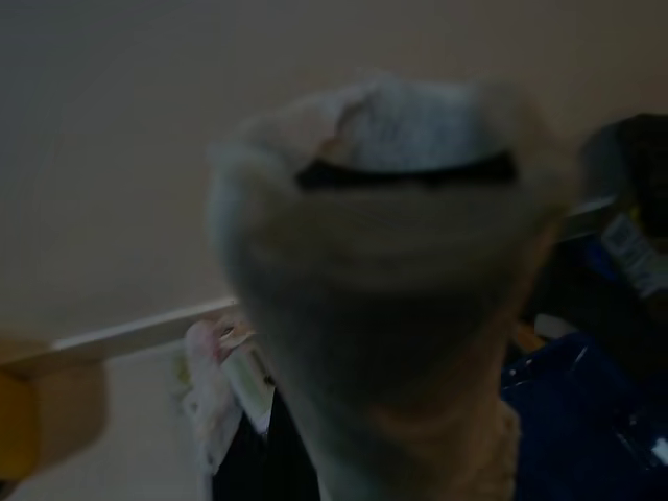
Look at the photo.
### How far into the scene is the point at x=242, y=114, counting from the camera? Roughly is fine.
334 mm

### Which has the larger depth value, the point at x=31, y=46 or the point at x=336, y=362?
The point at x=31, y=46

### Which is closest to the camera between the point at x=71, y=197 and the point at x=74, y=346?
The point at x=71, y=197

